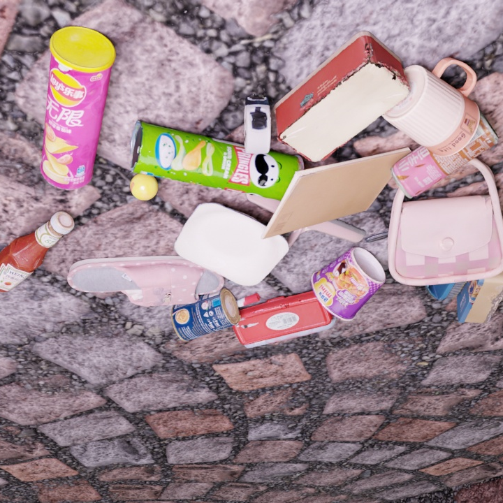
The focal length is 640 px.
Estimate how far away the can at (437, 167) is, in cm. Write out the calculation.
Opposite edges: (397, 185), (489, 123)
True size parallel to the image plane ≈ 15.8 cm
Apparent size = √((489 − 397)² + (185 − 123)²) = 111 px
Depth = focal length × true size / apparent size = 640 × 15.8 / 111 = 91.1 cm
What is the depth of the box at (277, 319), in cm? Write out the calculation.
Opposite edges: (233, 331), (326, 309)
True size parallel to the image plane ≈ 19.3 cm
Apparent size = √((326 − 233)² + (331 − 309)²) = 96 px
Depth = focal length × true size / apparent size = 640 × 19.3 / 96 = 128.7 cm
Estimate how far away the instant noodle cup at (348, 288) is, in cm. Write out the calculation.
Opposite edges: (322, 306), (373, 255)
True size parallel to the image plane ≈ 12.9 cm
Apparent size = √((373 − 322)² + (306 − 255)²) = 72 px
Depth = focal length × true size / apparent size = 640 × 12.9 / 72 = 114.7 cm
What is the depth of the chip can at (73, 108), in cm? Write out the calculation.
Opposite edges: (83, 26), (71, 189)
True size parallel to the image plane ≈ 20.2 cm
Apparent size = √((83 − 71)² + (189 − 26)²) = 163 px
Depth = focal length × true size / apparent size = 640 × 20.2 / 163 = 79.3 cm
